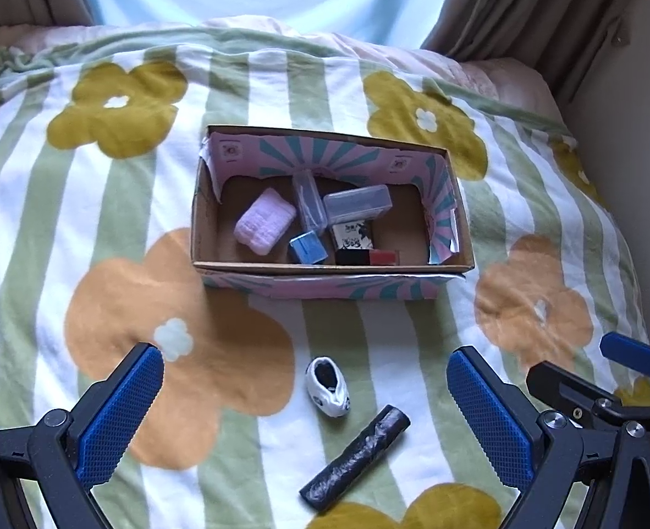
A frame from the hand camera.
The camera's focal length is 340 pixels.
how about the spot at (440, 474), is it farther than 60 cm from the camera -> No
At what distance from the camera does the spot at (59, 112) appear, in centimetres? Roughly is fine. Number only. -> 43
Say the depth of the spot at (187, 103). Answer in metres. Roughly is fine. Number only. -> 0.49
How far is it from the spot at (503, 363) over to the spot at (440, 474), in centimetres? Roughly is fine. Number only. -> 20
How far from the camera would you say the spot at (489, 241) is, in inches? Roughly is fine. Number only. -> 20
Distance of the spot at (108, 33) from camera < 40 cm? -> No
